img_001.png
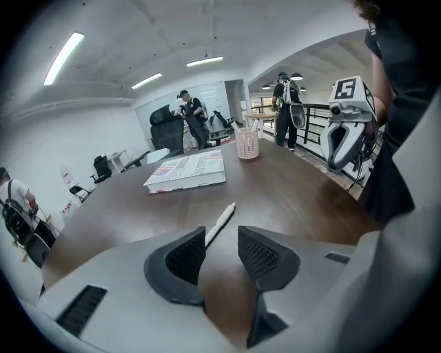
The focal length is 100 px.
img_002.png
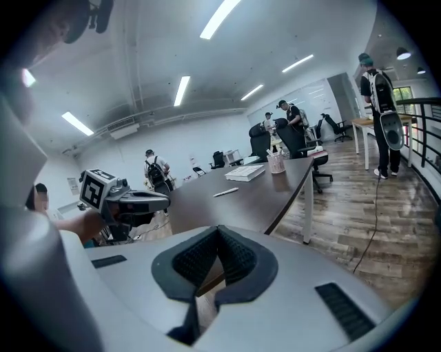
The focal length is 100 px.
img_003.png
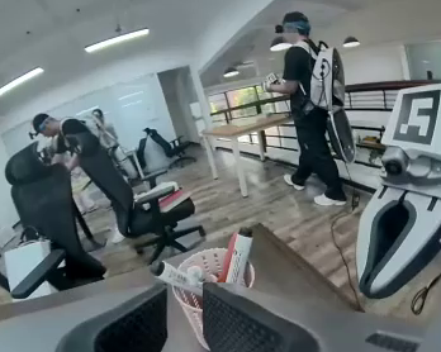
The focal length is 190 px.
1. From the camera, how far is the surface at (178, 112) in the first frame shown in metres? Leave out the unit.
0.922
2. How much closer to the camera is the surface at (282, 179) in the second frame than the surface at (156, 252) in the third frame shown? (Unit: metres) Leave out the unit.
0.963
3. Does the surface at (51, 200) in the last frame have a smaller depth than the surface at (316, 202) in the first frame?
no
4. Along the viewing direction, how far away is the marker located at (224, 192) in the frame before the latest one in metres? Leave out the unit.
0.558
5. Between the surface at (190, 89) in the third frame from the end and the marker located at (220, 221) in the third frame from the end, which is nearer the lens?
marker located at (220, 221) in the third frame from the end
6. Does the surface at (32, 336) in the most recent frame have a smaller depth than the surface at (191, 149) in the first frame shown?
yes
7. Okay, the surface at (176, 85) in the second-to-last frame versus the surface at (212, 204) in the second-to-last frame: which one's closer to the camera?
surface at (212, 204) in the second-to-last frame
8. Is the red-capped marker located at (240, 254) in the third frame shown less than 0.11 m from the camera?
no
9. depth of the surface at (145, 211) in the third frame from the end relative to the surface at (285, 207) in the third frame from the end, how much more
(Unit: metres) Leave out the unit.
0.058
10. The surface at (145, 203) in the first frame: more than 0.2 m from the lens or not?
yes
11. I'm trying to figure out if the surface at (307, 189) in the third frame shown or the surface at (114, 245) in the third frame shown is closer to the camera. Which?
surface at (114, 245) in the third frame shown
